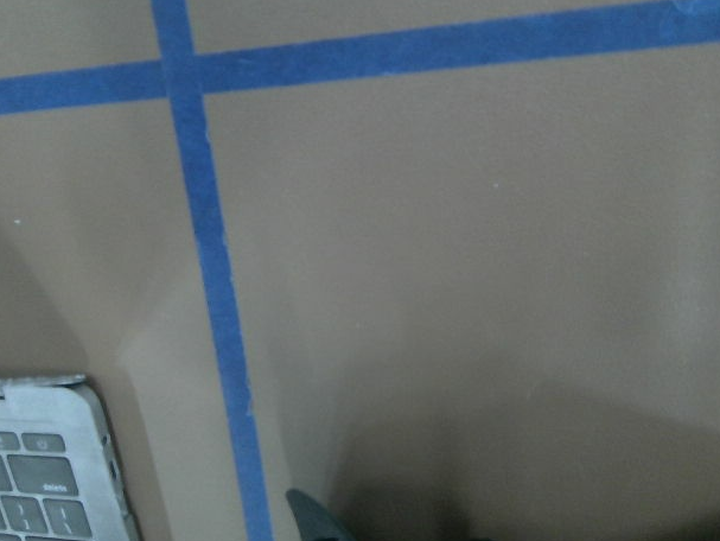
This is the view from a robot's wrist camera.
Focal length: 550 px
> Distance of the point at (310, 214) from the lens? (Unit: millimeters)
154 mm
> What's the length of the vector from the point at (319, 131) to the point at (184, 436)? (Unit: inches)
4.6 in
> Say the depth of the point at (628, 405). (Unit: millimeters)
154 mm
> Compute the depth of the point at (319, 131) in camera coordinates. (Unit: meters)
0.146 m
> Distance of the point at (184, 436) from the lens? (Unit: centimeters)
18.9 cm
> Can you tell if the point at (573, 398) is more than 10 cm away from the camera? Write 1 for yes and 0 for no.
1
